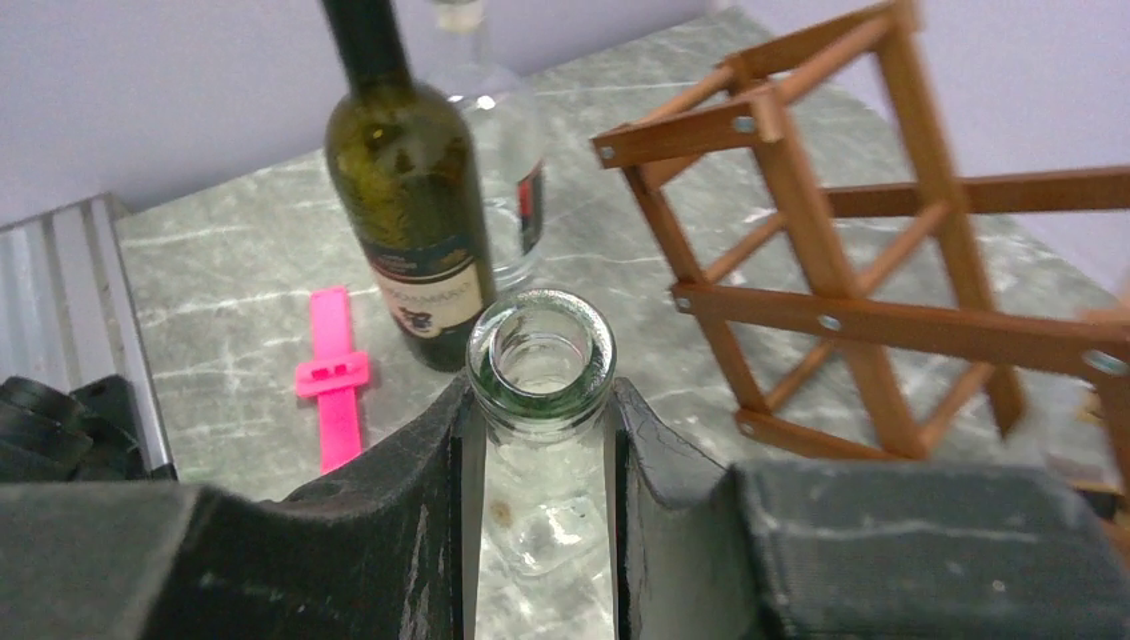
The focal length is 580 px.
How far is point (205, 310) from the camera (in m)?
0.452
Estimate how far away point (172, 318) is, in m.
0.447
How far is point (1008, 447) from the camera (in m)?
0.353
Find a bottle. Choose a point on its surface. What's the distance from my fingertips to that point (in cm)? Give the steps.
Where the fingertips would meet: pixel (553, 390), depth ≈ 14.9 cm
Bottle: pixel (397, 136), depth ≈ 26.6 cm
Forward = object depth - fingertip depth = 26.6 - 14.9 = 11.7 cm
Right of the fingertips ≈ -7.6 cm
Down from the fingertips ≈ -10.2 cm
Distance = sqrt(forward^2 + right^2 + down^2) = sqrt(11.7^2 + (-7.6)^2 + (-10.2)^2) = 17.3 cm
